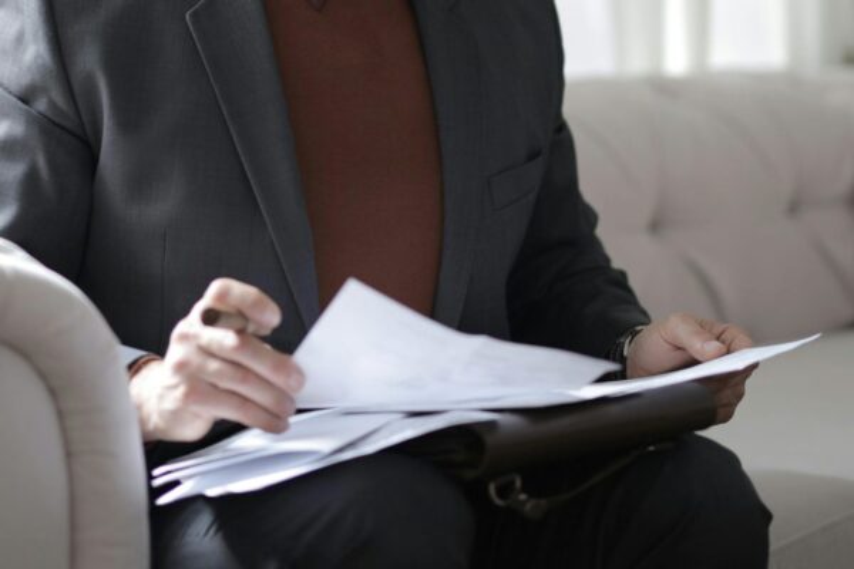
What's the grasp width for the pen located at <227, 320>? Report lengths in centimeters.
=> 1.3 cm
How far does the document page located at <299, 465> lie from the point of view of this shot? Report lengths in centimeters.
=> 178.0 cm
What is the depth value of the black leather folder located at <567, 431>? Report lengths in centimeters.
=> 181.1 cm
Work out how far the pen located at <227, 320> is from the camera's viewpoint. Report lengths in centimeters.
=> 174.5 cm
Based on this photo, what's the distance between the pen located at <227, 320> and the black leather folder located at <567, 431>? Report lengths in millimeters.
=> 274 mm
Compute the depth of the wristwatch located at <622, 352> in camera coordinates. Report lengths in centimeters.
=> 218.0 cm
